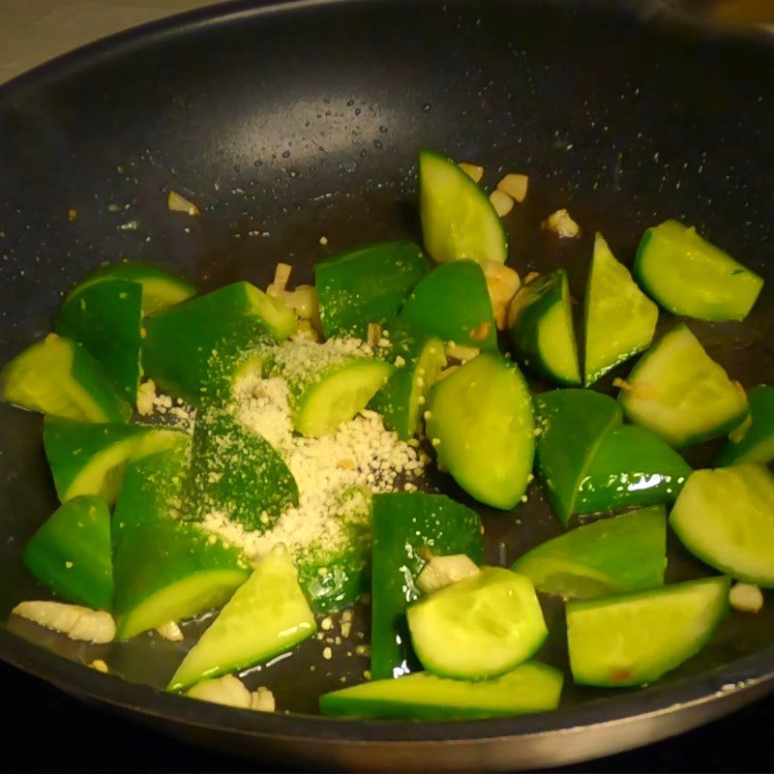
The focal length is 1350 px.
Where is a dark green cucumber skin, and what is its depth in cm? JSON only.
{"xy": [405, 564], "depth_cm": 32.8}
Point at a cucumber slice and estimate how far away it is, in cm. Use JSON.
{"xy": [450, 697], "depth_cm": 30.4}
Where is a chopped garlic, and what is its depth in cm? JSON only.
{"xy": [70, 620], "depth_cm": 33.5}
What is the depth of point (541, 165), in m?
0.433
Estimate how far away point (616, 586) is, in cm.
33.2
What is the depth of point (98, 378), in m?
0.373
